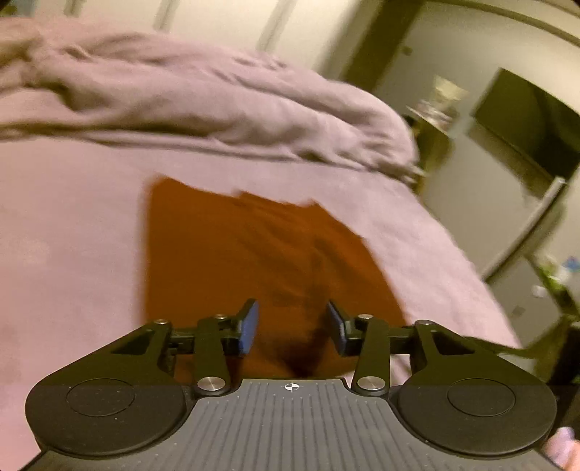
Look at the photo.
<question>From this vantage point, how far off is the point at <168, 332>?</question>
<answer>Roughly 0.09 metres.</answer>
<question>Need the closer of the point at <317, 140> and the point at <439, 194> to the camera.</question>
<answer>That would be the point at <317, 140>.</answer>
<question>I'd like the distance from the camera to the point at <429, 176>.</question>
<answer>The point at <429, 176> sits about 2.07 metres away.</answer>
<question>Which one is closer up, the point at <259, 386> or the point at <451, 174>?</question>
<answer>That would be the point at <259, 386>.</answer>
<question>Depth reading at the point at <349, 14>?</question>
<answer>Close to 1.54 metres.</answer>
<question>How far are the point at <168, 332> and the point at <349, 14> from each other?</question>
<answer>Estimated: 2.36 metres.</answer>
